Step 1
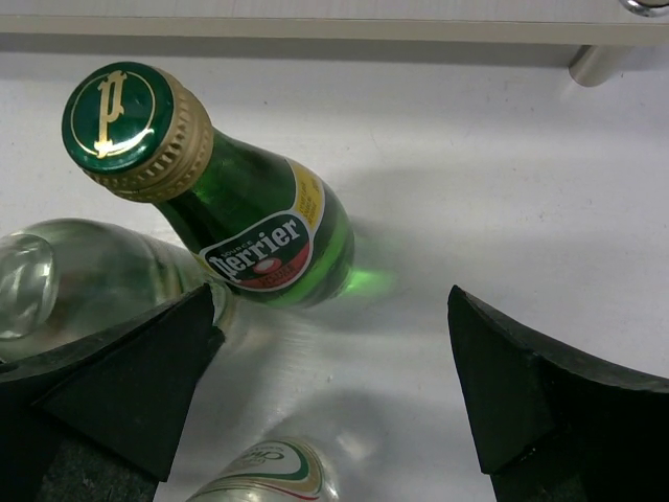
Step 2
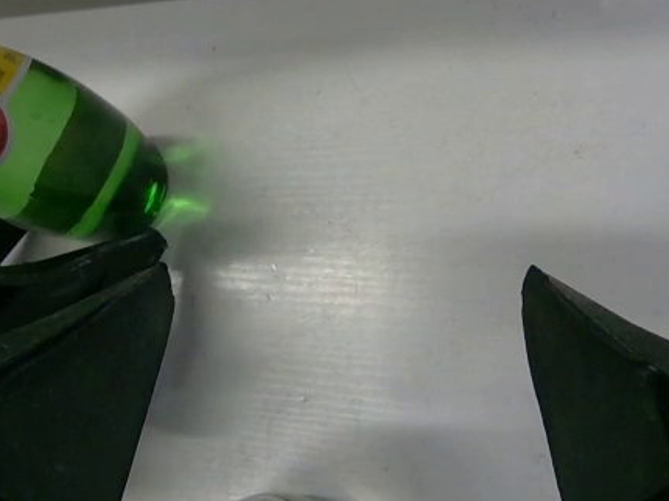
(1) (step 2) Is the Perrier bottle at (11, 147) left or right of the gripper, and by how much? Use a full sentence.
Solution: The horizontal offset in the image from the tool tip to the Perrier bottle at (11, 147) is 0.130 m to the left.
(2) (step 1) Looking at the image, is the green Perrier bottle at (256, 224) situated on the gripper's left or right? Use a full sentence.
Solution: To center on the green Perrier bottle at (256, 224), the arm must translate left.
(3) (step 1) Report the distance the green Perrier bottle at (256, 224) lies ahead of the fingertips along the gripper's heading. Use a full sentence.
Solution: The approach depth from the fingertips to the green Perrier bottle at (256, 224) is about 0.006 m.
